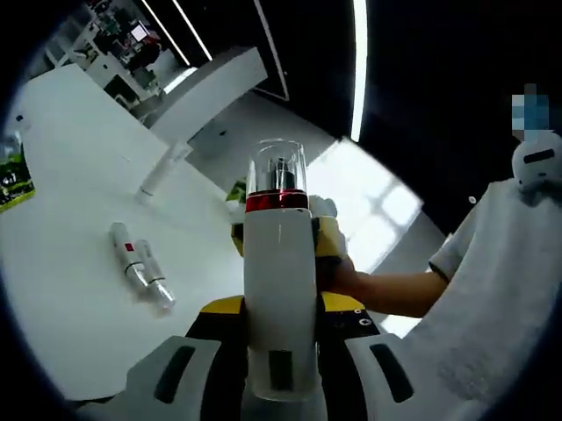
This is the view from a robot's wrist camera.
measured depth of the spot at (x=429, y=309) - 0.229 m
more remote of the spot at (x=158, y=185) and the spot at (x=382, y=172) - the spot at (x=382, y=172)
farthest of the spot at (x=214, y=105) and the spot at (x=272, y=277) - the spot at (x=214, y=105)
